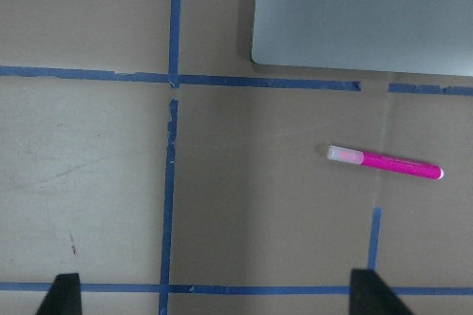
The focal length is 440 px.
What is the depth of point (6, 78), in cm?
46.0
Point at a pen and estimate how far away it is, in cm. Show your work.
Position in the image: (385, 164)
Edges: (328, 151), (443, 174)
Size in the image = sqrt((443 - 328)^2 + (174 - 151)^2) = 117 px
Real size ≈ 13.5 cm
Depth = focal length * real size / size in the image = 440 * 13.5 / 117 = 50.8 cm
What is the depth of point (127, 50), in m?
0.462
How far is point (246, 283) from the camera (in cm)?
51.0
